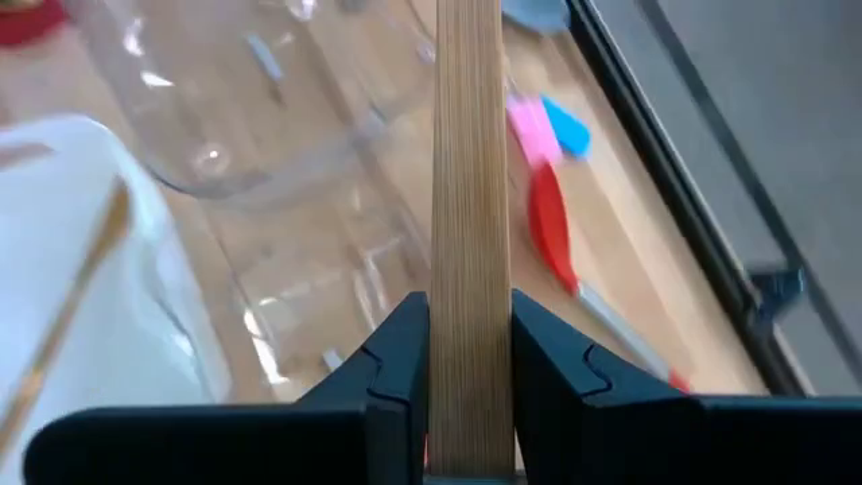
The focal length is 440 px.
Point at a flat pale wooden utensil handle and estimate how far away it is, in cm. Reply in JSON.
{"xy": [470, 148], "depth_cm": 9.9}
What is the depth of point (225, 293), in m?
0.313
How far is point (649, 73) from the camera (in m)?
1.511
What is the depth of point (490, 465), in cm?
8.1
